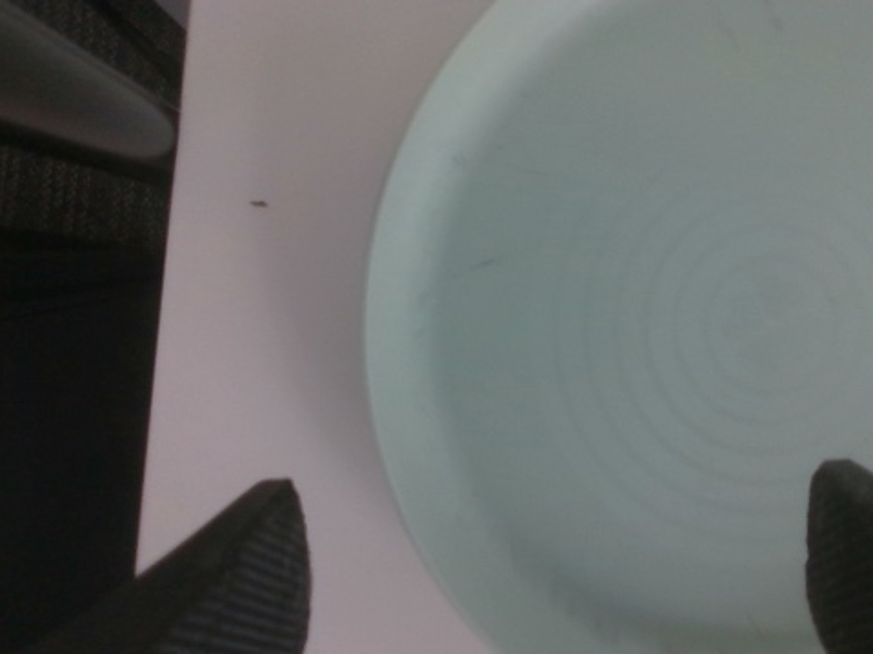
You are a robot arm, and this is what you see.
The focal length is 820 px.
### Distance the end effector must still advance to draw even with the green bowl at (x=735, y=311)? I need it in cm. No need to be exact.
8 cm

### How do I reposition the tool tip sideways and up or down so it's aimed at the green bowl at (x=735, y=311)? I need it in cm. No need to be exact.
4 cm right and 0 cm up

